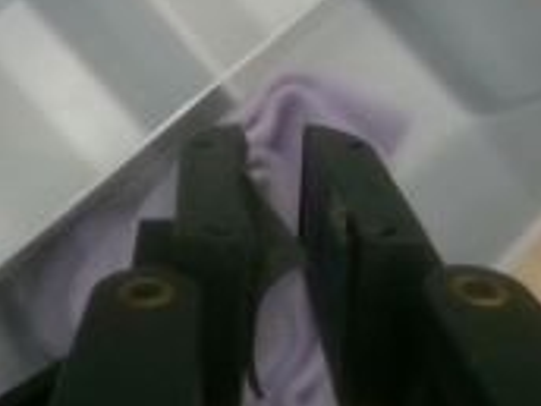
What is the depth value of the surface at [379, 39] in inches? 8.3 inches
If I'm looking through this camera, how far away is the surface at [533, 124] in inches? 7.6 inches
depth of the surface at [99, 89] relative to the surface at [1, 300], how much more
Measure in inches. 1.0 inches
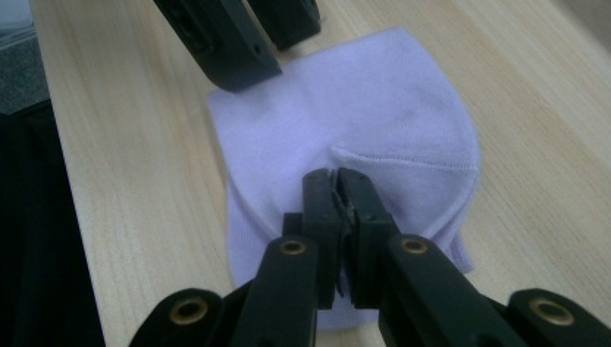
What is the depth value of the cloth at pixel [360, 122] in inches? 4.1 inches
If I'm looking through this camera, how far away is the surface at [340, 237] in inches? 2.8 inches
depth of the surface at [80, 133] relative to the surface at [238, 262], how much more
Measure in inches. 1.2 inches
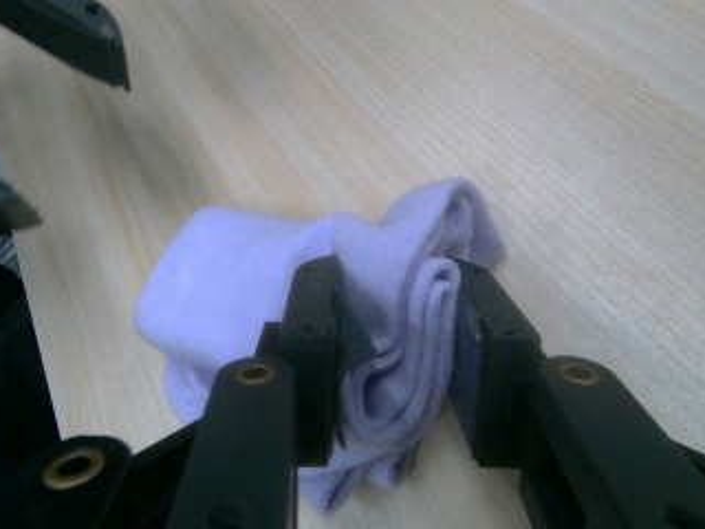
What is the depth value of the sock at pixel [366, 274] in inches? 3.4 inches
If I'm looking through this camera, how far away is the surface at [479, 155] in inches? 5.1 inches
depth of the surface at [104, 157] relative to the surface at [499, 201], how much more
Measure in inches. 2.5 inches
